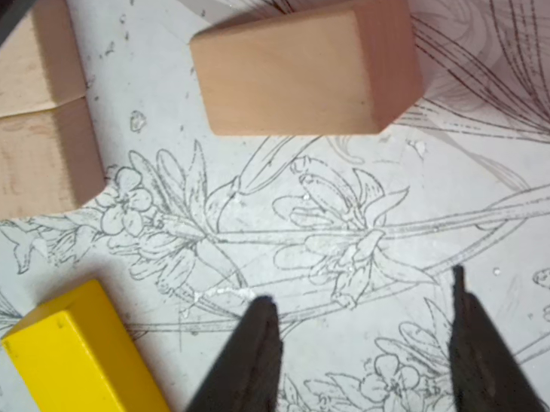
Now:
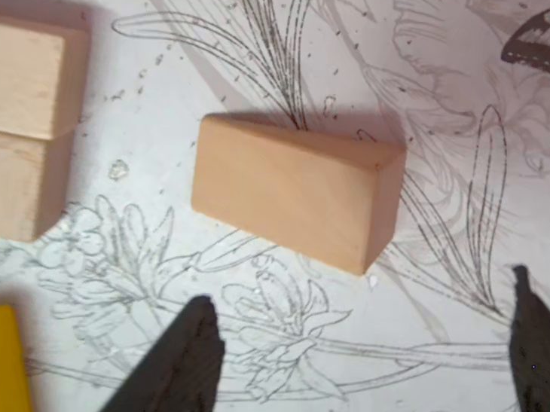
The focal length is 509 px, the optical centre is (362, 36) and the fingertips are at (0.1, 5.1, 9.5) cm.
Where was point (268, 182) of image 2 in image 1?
[263, 74]
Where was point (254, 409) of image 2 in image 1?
[347, 317]
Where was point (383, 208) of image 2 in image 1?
[388, 56]
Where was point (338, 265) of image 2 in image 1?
[358, 130]
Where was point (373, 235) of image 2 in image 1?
[379, 84]
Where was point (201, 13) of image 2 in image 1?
out of view
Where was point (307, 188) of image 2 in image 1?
[299, 63]
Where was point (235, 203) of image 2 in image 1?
[246, 111]
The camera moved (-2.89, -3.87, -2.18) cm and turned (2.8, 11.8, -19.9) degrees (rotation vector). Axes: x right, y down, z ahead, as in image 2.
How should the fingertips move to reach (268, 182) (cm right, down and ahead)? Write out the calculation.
Same point in image 1: (263, 74)
Lens distortion: small
With the camera's turn undone = (263, 74) rotated by (-2.8, -11.8, 19.9) degrees = (137, 45)
Shift in y = 45 − 182 = -137 px
Pixels from centre = 45 − 36 = 9 px
Depth = (focal length × move down − pixels from centre × move ahead) / shift = (509 × (-3.87) − 9 × (-2.18)) / (-137) = (-1969.83 − (-19.62)) / (-137) = -1950.21 / (-137) = 14.2 cm
Right of the camera ≈ -2.6 cm
Down from the camera ≈ 3.8 cm
Offset = (right, down, depth) − fingertips = (-2.6, 3.8, 14.2) − (0.1, 5.1, 9.5) = (-2.7, -1.3, 4.7) cm
Is that point where the fingertips would close? no
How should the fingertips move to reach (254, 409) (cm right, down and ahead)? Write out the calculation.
Same point in image 1: (347, 317)
Lens distortion: small
With the camera's turn undone = (347, 317) rotated by (-2.8, -11.8, 19.9) degrees = (132, 322)
Shift in x = 132 − 254 = -122 px
Pixels from centre = 132 − 362 = -230 px
Depth = (focal length × move right − pixels from centre × move ahead) / shift = (509 × (-2.89) − (-230) × (-2.18)) / (-122) = (-1471.01 − 501.4) / (-122) = -1972.41 / (-122) = 16.2 cm
Right of the camera ≈ -3.4 cm
Down from the camera ≈ 11.1 cm
Offset = (right, down, depth) − fingertips = (-3.4, 11.1, 16.2) − (0.1, 5.1, 9.5) = (-3.5, 6.0, 6.7) cm
Is that point where the fingertips would close? no
